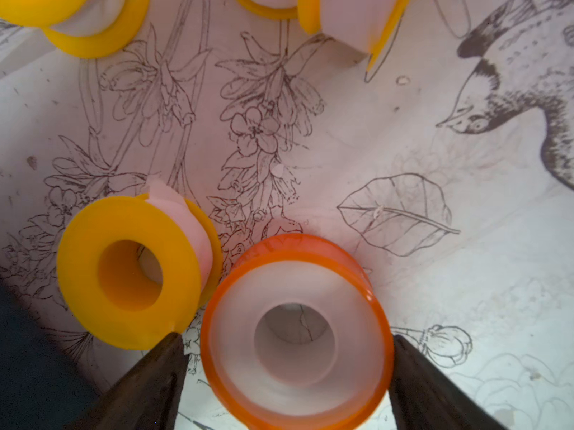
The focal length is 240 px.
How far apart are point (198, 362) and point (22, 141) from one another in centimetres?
13.0

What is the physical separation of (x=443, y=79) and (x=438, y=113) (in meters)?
0.012

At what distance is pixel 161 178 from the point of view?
0.359 ft

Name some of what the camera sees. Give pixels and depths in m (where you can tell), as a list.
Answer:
- orange spool [294,335]: 0.112 m
- yellow spool [127,275]

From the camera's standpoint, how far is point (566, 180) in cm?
9.4

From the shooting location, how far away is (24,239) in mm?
120

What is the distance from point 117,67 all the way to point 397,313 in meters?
0.159

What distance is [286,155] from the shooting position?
0.103 m

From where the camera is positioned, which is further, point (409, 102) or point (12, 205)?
point (12, 205)

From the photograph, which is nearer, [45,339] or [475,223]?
[475,223]

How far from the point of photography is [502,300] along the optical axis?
0.338ft

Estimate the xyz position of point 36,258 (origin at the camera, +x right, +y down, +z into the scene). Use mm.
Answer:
(-126, 21, 121)

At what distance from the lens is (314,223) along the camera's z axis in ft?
0.347

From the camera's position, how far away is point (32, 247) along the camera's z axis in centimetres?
12.1

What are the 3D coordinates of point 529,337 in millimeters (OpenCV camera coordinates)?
(103, 49, 104)

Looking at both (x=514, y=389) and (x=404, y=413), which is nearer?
(x=404, y=413)

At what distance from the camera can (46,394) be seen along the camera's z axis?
0.354 feet

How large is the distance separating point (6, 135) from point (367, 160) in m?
0.169
